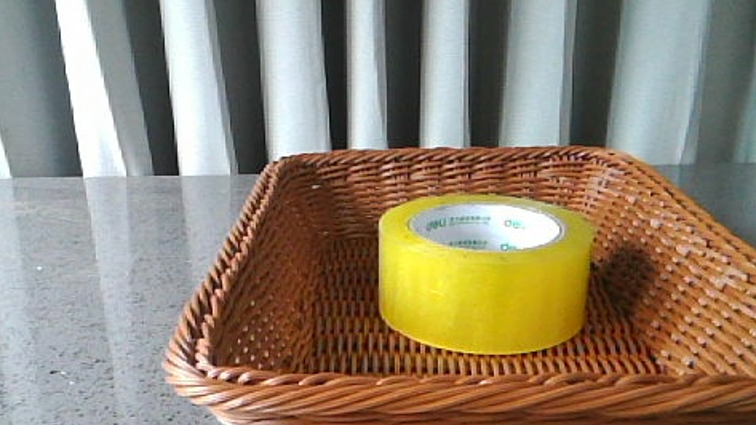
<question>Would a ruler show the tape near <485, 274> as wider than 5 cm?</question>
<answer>Yes.</answer>
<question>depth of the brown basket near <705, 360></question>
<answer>The distance from the camera to the brown basket near <705, 360> is 0.342 m.</answer>
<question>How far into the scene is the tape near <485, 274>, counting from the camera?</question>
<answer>From where the picture was taken, the tape near <485, 274> is about 0.369 m away.</answer>
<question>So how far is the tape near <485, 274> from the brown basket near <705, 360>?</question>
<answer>Taking depth into account, the tape near <485, 274> and the brown basket near <705, 360> are 0.103 m apart.</answer>
